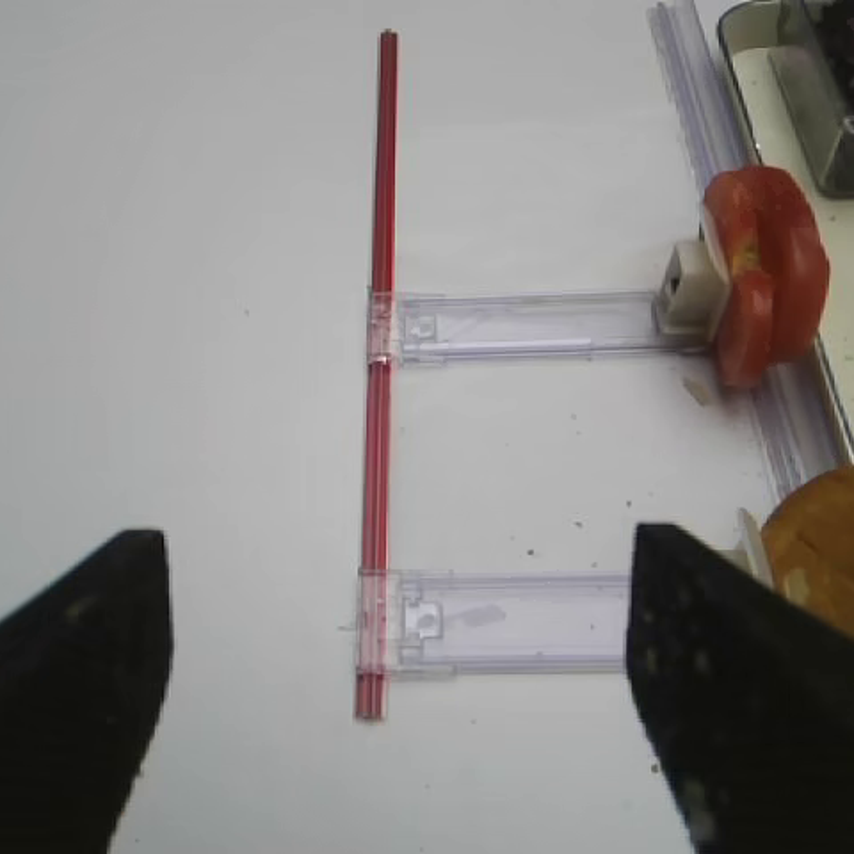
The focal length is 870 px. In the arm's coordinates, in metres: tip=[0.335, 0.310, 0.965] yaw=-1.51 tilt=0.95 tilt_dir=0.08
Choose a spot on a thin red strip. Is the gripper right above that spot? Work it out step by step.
Thin red strip: at (374, 552)
Spot straight below the gripper: (414, 809)
Gap right in the image ≈ -0.013 m
Gap up in the image ≈ 0.093 m
Image right, in the arm's axes = (cos(yaw), sin(yaw)) = (cos(-1.51), sin(-1.51)) = (0.061, -0.998)
Image up, in the arm's axes = (-sin(yaw), cos(yaw)) = (0.998, 0.061)
Move = gap right * image right + gap up * image up = -0.013 * (0.061, -0.998) + 0.093 * (0.998, 0.061) = (0.092, 0.019) m
Target = tip + move = (0.335, 0.310) + (0.092, 0.019) = (0.427, 0.329) m
Distance to move = sqrt(0.092^2 + 0.019^2) = 0.094 m
Lined up (within 0.02 m)? 0.094 >= 0.02, so no
